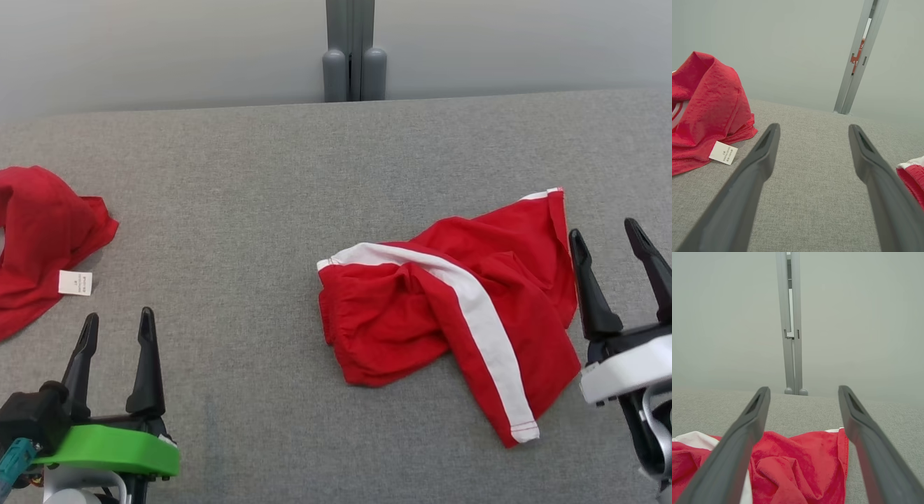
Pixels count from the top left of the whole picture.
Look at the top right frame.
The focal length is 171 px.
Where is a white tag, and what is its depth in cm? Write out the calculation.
Location: (723, 153)
Edges: (712, 149), (734, 157)
Apparent span = √((734 - 712)² + (157 - 149)²) = 23 px
True span ≈ 3.2 cm
Depth = focal length × true span / apparent span = 171 × 3.2 / 23 = 23.8 cm
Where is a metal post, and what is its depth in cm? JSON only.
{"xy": [859, 56], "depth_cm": 67.2}
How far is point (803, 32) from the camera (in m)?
0.63
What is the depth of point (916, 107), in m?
0.77
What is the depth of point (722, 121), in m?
0.24
